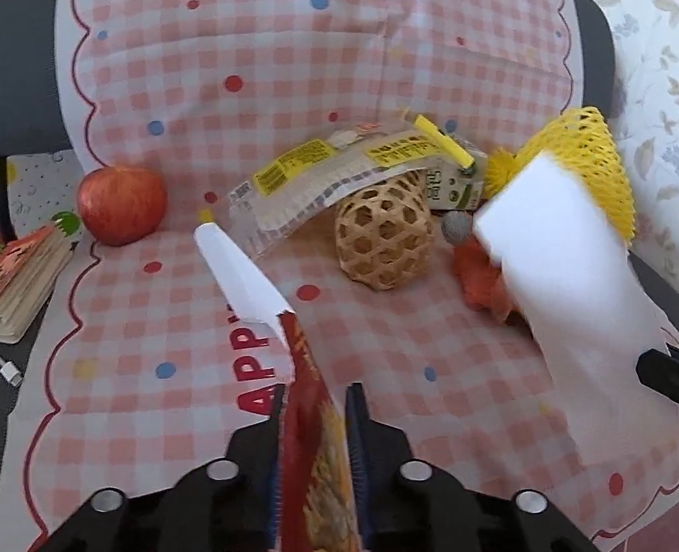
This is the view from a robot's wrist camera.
I want to know how far pixel x=490, y=74 is from pixel x=46, y=168. Use m. Roughly is fine. Digits only.
=> 0.55
What depth would a depth sensor at the camera report for pixel x=220, y=130, in m? Roughly is fine. Digits only.
=> 0.30
What's the camera's distance to pixel x=425, y=253, in m? Roughly is fine. Digits only.
=> 0.25
What distance is there between pixel x=526, y=497 and pixel x=220, y=130, in m? Roughly is fine. Digits only.
=> 0.33
Is pixel x=490, y=74 further back in the scene than pixel x=420, y=528? True or false?
=> True
distance from camera to pixel x=526, y=497, in m? Roughly is fine. Digits only.
=> 0.06
Say the depth of pixel x=101, y=222. Use m. Roughly is fine. Digits only.
=> 0.26
